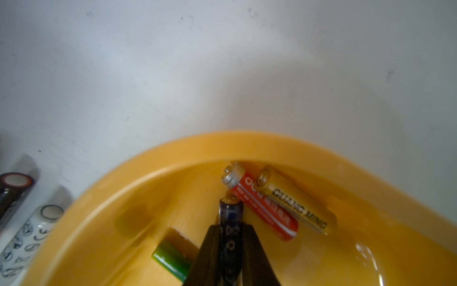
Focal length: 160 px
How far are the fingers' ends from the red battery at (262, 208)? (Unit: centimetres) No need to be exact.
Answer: The gap from the gripper tips to the red battery at (262, 208) is around 3 cm.
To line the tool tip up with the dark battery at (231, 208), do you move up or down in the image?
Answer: In the camera picture, the jaws need to travel toward the dark battery at (231, 208) by going up.
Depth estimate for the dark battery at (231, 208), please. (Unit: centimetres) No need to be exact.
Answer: Looking through the camera, the dark battery at (231, 208) is about 8 cm away.
